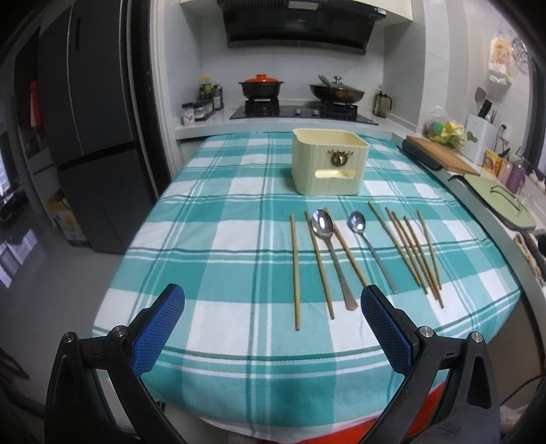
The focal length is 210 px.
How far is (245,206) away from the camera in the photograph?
17.22 inches

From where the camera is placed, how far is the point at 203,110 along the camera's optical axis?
0.912 meters

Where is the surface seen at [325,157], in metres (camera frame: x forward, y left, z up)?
(0.403, -0.109, 0.140)

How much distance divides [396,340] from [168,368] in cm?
23.9

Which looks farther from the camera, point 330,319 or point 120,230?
point 120,230

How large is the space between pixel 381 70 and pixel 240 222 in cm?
151.2

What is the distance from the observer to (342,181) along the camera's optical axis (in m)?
0.444

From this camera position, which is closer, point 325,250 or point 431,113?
point 325,250

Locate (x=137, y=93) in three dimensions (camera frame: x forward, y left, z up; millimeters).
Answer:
(620, 560, 559)

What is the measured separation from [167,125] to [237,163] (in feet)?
1.456

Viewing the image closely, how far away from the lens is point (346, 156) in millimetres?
403

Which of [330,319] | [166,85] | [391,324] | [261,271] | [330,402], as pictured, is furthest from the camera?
[166,85]

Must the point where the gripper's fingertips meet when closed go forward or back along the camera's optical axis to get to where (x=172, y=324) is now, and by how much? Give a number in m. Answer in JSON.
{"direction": "back", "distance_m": 0.036}

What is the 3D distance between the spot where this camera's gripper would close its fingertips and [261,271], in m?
0.181

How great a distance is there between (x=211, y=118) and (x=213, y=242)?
0.861 m

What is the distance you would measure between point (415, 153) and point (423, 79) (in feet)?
1.762

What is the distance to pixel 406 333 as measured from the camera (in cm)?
6.4

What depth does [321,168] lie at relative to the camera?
0.420 meters

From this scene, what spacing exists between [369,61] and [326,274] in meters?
1.513

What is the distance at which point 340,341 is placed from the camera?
216 mm

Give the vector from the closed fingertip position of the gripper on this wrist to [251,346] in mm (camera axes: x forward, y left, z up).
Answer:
(86, 23, -105)

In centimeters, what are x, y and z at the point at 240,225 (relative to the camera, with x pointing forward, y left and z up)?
(38.9, 5.7, 0.1)

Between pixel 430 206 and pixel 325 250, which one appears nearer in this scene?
pixel 325 250

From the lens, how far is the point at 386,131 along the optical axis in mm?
816

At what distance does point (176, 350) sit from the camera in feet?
0.672

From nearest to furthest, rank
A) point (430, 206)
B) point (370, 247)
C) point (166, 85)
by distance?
point (370, 247)
point (430, 206)
point (166, 85)

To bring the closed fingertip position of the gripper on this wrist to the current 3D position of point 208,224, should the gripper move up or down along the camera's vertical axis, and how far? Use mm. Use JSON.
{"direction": "up", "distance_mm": 38}
